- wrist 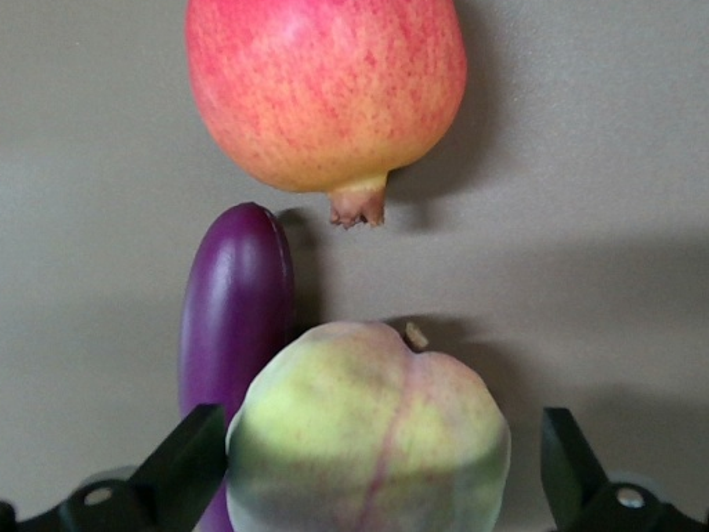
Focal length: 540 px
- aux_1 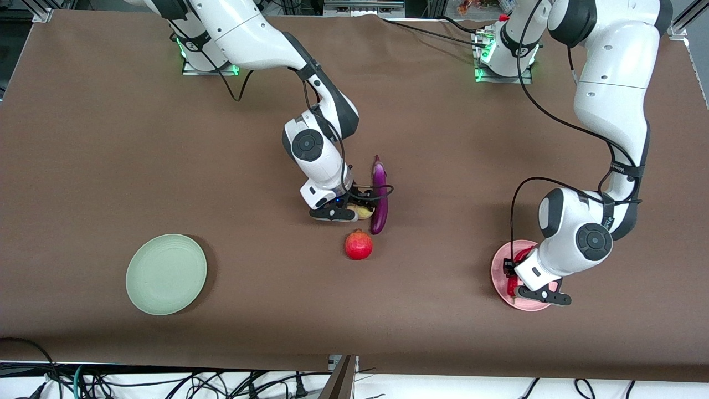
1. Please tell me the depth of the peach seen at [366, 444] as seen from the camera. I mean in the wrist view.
approx. 12.8 centimetres
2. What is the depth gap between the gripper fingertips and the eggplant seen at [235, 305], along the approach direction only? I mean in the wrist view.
approx. 0.7 centimetres
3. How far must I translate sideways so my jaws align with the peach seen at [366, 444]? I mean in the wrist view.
0.3 centimetres to the left
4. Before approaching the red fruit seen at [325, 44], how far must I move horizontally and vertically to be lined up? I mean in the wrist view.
1.2 centimetres to the left / 10.4 centimetres up
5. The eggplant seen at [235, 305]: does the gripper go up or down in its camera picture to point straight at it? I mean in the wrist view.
up
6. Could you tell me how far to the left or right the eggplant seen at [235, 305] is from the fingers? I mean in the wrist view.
4.8 centimetres to the left
